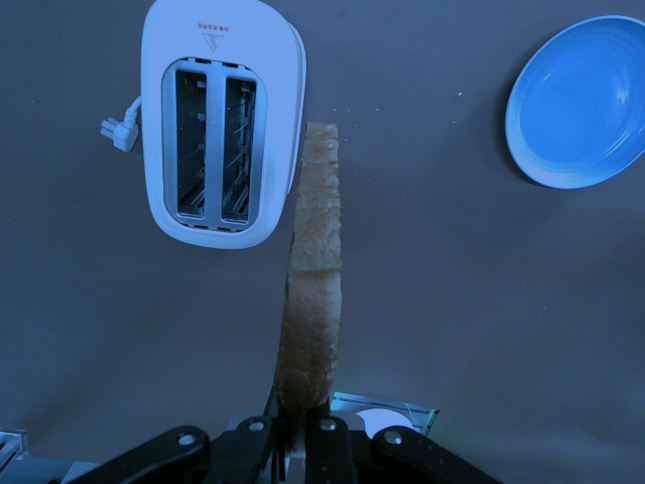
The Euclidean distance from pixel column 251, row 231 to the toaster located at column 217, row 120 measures 10 centimetres.
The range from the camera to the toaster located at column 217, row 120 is 34 centimetres.
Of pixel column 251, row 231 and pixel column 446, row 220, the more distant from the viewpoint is pixel column 446, row 220.
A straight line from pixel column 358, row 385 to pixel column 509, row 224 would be 36 centimetres long.
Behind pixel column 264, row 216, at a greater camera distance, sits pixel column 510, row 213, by 18 centimetres.
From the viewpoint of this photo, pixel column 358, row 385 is 68 centimetres away.
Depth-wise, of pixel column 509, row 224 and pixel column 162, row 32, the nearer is pixel column 162, row 32.
